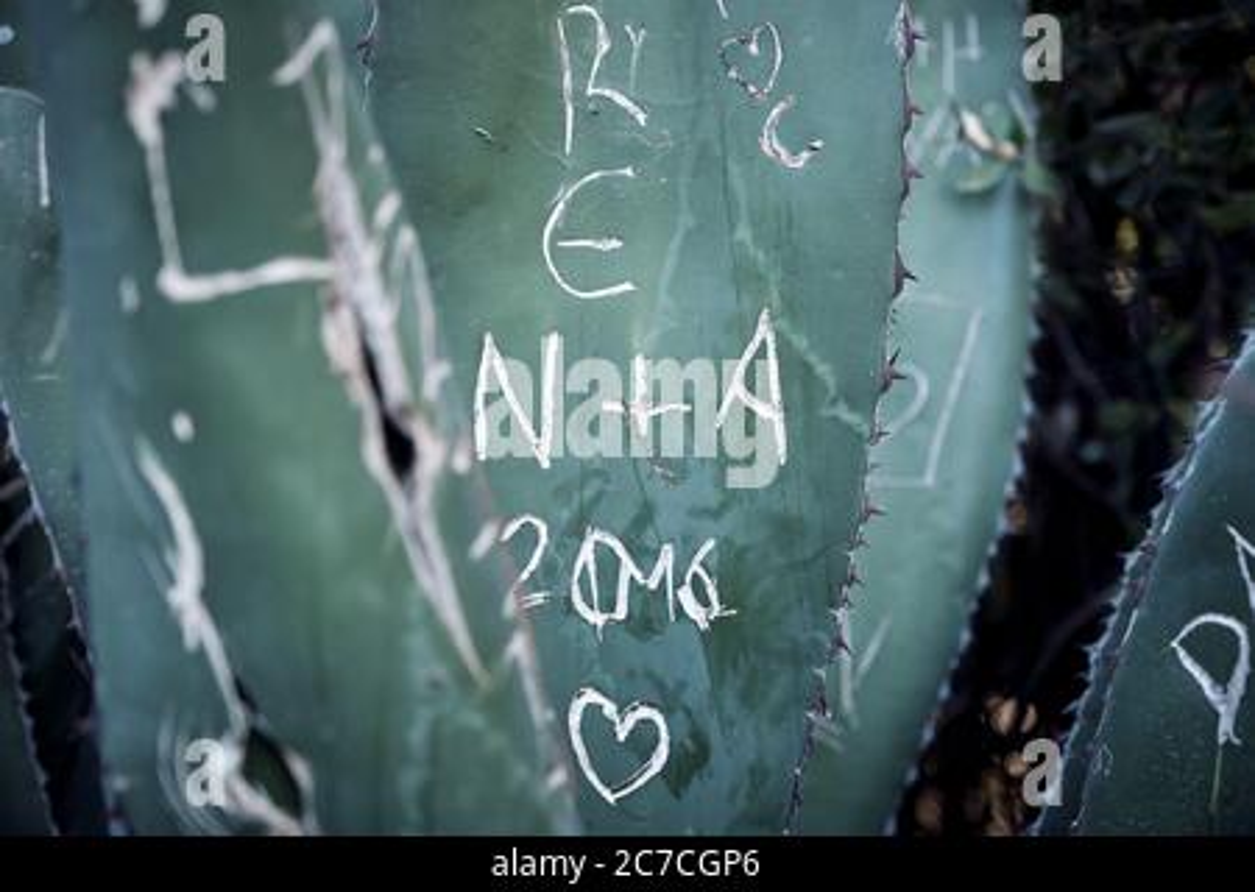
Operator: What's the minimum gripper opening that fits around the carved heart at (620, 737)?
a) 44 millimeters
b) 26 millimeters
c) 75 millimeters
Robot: b
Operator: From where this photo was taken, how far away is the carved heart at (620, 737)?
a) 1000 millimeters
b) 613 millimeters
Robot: b
